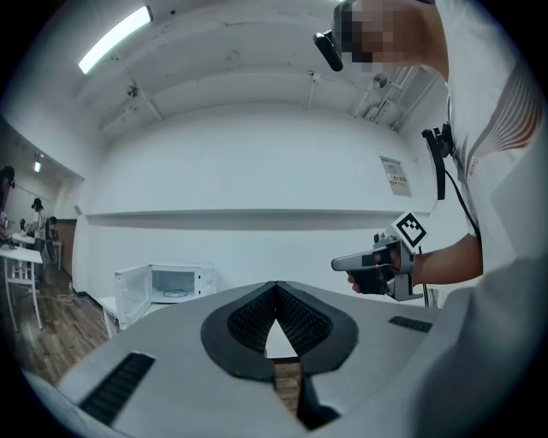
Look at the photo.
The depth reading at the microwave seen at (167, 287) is 77.0 centimetres.
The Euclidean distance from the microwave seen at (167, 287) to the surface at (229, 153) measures 133.7 centimetres.
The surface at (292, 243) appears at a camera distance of 116.4 centimetres.
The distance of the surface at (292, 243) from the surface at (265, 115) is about 156.6 centimetres.
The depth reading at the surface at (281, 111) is 140.8 centimetres.
